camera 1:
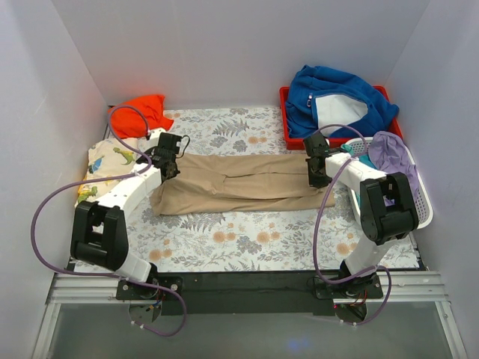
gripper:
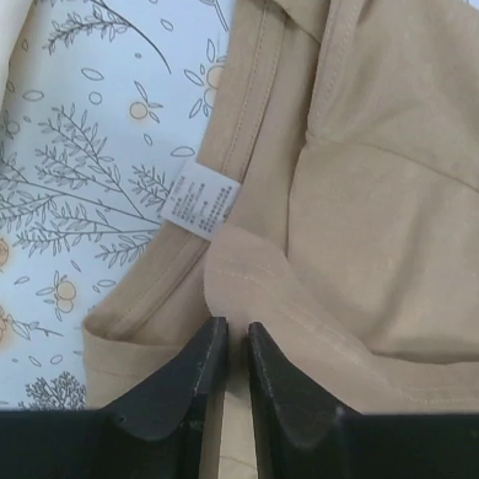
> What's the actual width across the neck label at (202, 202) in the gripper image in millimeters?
30 mm
